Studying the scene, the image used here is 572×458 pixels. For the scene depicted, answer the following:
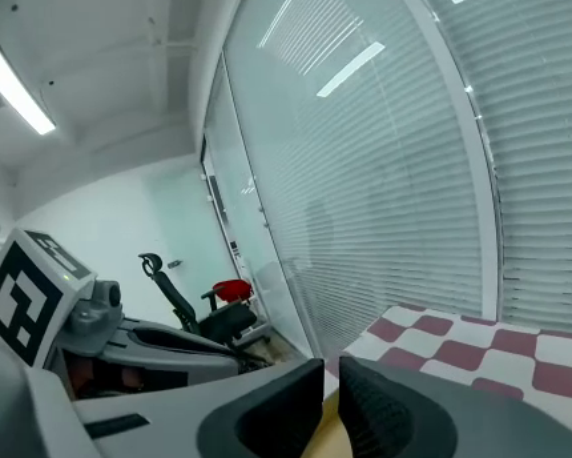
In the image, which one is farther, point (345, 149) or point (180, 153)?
point (180, 153)

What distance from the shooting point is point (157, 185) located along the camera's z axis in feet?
8.75

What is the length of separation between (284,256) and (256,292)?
3.209 feet

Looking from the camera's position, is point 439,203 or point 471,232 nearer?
point 471,232

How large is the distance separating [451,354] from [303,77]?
88.8cm

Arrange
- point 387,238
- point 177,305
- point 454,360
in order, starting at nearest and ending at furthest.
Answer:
point 454,360, point 387,238, point 177,305

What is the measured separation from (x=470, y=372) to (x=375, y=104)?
0.61 m

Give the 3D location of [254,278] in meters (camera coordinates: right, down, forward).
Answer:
(-0.298, 0.455, 1.853)

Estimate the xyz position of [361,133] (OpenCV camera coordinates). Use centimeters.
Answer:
(19.3, -26.6, 50.6)

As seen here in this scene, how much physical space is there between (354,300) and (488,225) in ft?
1.84

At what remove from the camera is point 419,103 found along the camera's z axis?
34.2 cm

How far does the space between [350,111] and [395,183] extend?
0.24m

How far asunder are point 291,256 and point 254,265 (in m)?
0.72

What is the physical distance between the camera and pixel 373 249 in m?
0.57

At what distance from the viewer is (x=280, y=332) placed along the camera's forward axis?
182.9 centimetres

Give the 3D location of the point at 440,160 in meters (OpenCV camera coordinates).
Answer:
(0.312, -0.156, 0.336)

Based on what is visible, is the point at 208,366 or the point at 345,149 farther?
the point at 345,149

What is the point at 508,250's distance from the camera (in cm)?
23.8

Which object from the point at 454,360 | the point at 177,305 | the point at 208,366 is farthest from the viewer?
the point at 177,305

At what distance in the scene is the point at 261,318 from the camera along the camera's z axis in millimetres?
2063

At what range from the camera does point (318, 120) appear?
0.64m

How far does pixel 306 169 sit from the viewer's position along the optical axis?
76.6cm

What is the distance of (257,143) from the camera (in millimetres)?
1081
